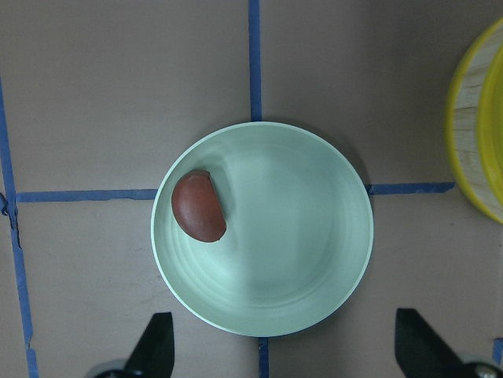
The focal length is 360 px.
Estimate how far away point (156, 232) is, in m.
0.330
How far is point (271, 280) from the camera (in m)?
0.357
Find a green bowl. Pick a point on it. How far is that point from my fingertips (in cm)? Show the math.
Where the fingertips would meet: at (281, 321), depth ≈ 16.0 cm
Green bowl: at (288, 260), depth ≈ 35.4 cm
Ahead = object depth − fingertip depth = 35.4 − 16.0 = 19.4 cm
Right of the fingertips ≈ 2.2 cm
Down from the fingertips ≈ 1.0 cm
Total distance = √(ahead² + right² + down²) = √(19.4² + 2.2² + 1.0²) = 19.5 cm
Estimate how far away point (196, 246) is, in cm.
35.0
